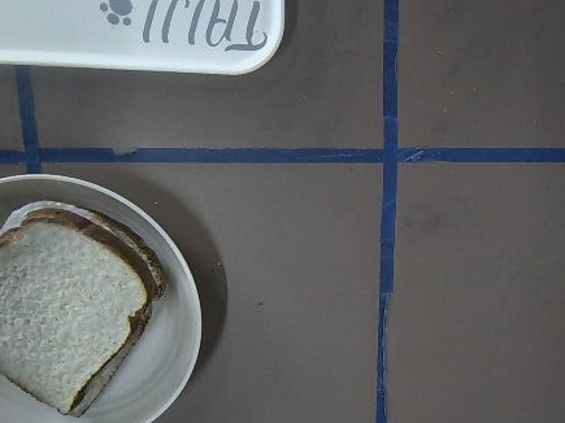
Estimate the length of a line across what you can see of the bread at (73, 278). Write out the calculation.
True size ≈ 13.2 cm
Edge pixels: (5, 375), (114, 221)
Size in the image = √((114 - 5)² + (375 - 221)²) = 189 px
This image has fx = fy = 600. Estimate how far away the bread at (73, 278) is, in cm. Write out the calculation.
Distance from the camera = focal length · true size / size in the image = 600 · 13.2 / 189 = 41.9 cm
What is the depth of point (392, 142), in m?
0.423
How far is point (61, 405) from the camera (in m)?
0.426
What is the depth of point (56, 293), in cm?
39.2
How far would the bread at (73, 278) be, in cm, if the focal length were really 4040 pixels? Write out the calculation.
Distance from the camera = focal length · true size / size in the image = 4040 · 13.2 / 189 = 282.2 cm
